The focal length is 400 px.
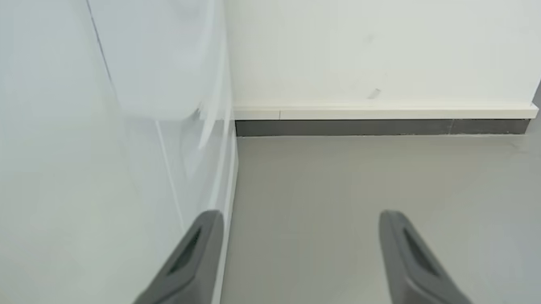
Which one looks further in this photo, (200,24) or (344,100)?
(344,100)

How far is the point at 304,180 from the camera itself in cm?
83.1

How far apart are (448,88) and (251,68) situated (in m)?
0.436

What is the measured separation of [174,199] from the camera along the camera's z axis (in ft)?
1.159

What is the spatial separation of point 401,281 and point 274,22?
2.609 feet

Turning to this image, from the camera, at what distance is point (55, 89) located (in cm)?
23.3

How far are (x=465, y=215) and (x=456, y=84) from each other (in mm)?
314

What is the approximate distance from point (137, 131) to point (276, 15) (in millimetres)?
616

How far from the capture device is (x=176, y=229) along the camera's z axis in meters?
0.355

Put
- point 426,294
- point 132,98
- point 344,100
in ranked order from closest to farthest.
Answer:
point 426,294
point 132,98
point 344,100

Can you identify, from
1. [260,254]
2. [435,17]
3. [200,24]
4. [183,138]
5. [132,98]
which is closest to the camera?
[132,98]

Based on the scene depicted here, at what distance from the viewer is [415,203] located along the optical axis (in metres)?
0.757

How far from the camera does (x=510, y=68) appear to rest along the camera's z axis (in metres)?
0.855

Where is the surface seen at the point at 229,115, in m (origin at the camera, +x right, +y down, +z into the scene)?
(-0.077, -0.069, 0.779)

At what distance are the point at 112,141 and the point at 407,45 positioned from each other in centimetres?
72.9

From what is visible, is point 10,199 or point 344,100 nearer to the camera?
point 10,199

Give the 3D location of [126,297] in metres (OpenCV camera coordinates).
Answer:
(-0.128, 0.129, 0.348)

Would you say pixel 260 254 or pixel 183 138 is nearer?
pixel 183 138

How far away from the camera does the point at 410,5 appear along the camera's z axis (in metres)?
0.796

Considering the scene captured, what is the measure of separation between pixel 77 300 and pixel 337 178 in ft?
1.897

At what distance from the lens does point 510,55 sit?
839mm

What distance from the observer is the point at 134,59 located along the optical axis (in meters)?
0.269

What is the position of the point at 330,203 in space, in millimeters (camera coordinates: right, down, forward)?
(118, 100, 771)
